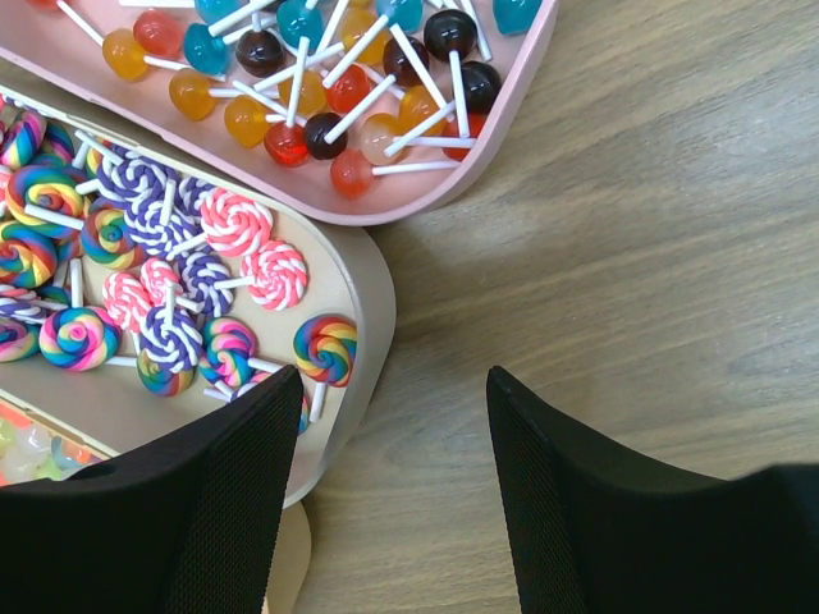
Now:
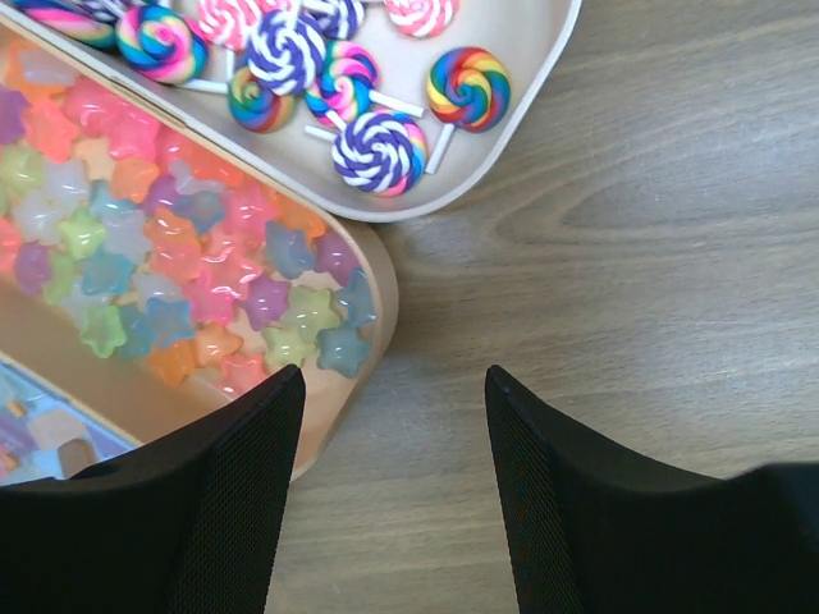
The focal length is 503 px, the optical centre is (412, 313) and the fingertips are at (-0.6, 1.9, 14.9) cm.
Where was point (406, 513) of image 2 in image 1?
out of view
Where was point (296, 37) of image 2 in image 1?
[175, 329]
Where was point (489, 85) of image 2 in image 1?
[346, 351]
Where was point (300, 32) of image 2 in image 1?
[177, 325]
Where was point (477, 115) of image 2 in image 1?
[340, 375]
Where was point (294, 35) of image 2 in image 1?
[174, 328]
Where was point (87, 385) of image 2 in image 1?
out of view
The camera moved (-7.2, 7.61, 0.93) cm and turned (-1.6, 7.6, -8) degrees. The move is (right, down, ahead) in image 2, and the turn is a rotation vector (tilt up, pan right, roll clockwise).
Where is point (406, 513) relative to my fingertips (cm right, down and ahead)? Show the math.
Same point in image 1: out of view, so can't triangulate
Estimated depth ≈ 20.7 cm
Right of the camera = (x − centre x) × depth / focal length = (406 − 412) × 20.7 / 503 = -0.2 cm
Down from the camera = (y − centre y) × depth / focal length = (513 − 313) × 20.7 / 503 = 8.2 cm
From the fingertips = (right, down, depth) − fingertips = (-0.2, 8.2, 20.7) − (-0.6, 1.9, 14.9) = (0.4, 6.3, 5.8) cm
Between the fingers? no
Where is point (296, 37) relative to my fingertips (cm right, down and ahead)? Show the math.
Same point in image 1: (175, 329)
Lens distortion: small
Without the rotation = (175, 329) rotated by (1.6, -7.6, 8) degrees = (89, 275)
Parallax in y = 275 − 37 = 238 px
Pixels from centre = 275 − 313 = -38 px
Depth = (focal length × move down − pixels from centre × move ahead) / parallax = (503 × 7.61 − (-38) × 0.93) / 238 = (3827.83 − (-35.34)) / 238 = 3863.17 / 238 = 16.2 cm
Right of the camera = (x − centre x) × depth / focal length = (296 − 412) × 16.2 / 503 = -3.7 cm
Down from the camera = (y − centre y) × depth / focal length = (37 − 313) × 16.2 / 503 = -8.9 cm
From the fingertips = (right, down, depth) − fingertips = (-3.7, -8.9, 16.2) − (-0.6, 1.9, 14.9) = (-3.1, -10.8, 1.3) cm
Between the fingers? no
